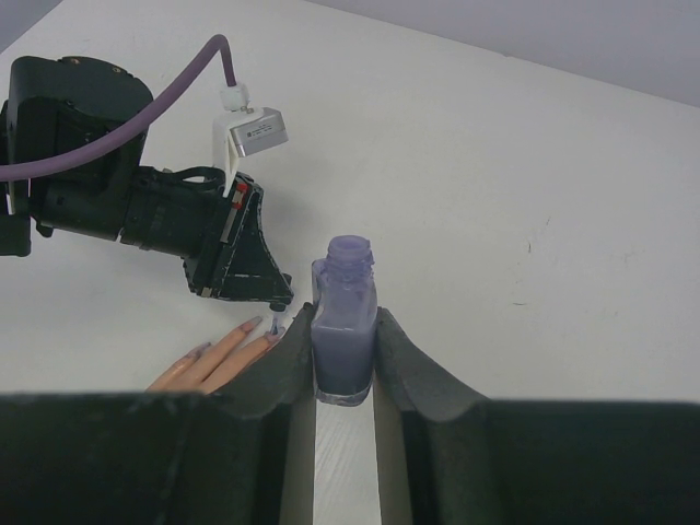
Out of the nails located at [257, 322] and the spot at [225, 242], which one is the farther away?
The nails located at [257, 322].
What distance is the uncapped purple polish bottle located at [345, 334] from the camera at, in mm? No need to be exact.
118 mm.
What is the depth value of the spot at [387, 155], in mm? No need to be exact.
524 mm.
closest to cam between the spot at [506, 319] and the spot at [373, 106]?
The spot at [506, 319].
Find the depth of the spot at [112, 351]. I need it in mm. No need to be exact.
428 mm.
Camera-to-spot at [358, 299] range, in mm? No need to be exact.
125 mm.
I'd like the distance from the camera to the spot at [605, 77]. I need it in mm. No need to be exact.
559 mm.
